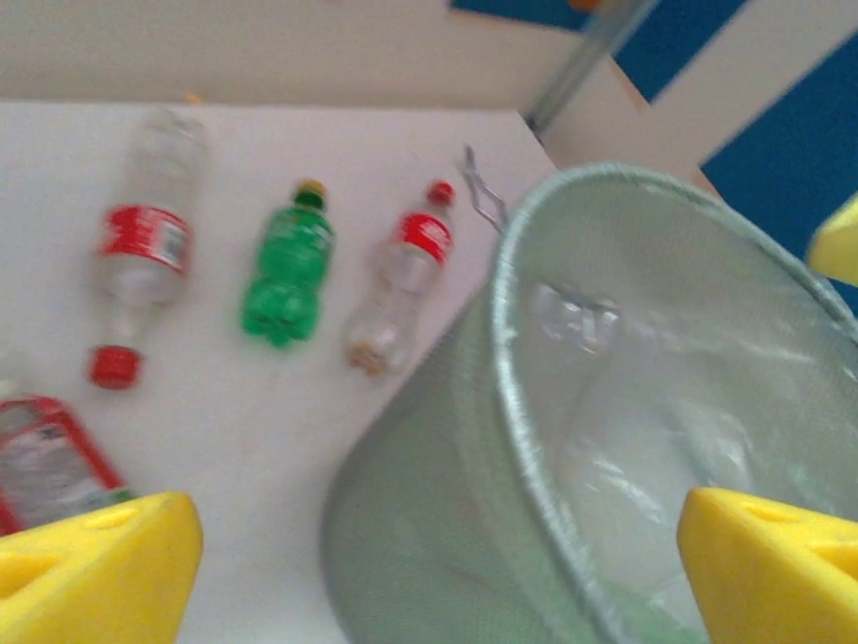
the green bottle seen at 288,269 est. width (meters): 0.057
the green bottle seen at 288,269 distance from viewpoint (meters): 0.412
